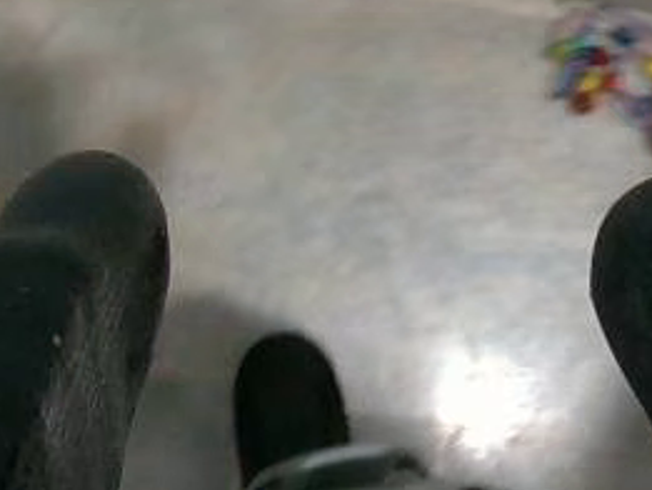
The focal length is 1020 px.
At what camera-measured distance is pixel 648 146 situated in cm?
66.2

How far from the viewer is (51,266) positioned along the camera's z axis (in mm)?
76

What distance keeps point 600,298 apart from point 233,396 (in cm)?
56.2

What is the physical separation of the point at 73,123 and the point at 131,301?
605mm

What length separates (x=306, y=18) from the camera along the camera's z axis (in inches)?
26.46

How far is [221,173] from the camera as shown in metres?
0.669

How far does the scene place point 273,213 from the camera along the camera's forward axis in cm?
66.5

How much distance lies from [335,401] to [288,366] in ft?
0.119

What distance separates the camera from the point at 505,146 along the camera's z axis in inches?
26.16

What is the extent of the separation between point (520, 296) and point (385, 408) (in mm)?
110

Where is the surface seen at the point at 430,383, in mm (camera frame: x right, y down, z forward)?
(66, 85, 657)

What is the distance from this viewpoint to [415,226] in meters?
0.662

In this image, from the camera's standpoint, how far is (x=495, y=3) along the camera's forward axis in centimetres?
66.9

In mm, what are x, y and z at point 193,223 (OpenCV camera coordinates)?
(-85, -15, 665)

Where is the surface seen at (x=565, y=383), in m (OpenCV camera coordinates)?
(0.150, 0.085, 0.654)

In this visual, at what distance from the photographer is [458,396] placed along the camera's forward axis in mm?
656
